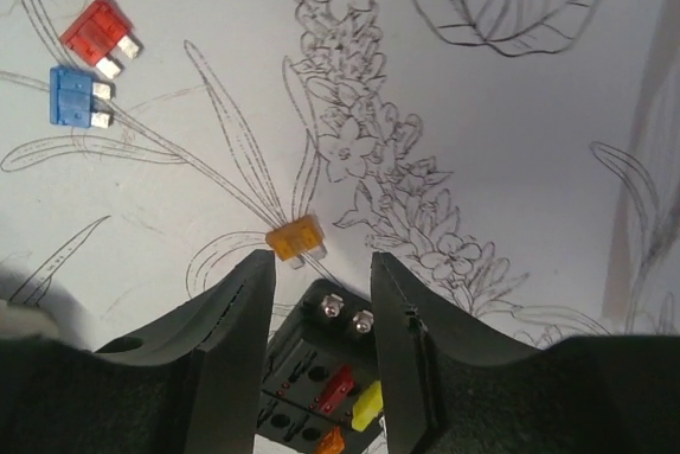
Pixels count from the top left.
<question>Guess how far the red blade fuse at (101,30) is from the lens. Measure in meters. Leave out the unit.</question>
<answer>0.146</answer>
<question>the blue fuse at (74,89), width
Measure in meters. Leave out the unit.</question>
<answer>0.018</answer>
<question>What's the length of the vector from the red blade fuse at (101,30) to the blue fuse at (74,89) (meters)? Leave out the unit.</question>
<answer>0.022</answer>
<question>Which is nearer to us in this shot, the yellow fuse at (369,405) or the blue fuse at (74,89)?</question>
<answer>blue fuse</answer>
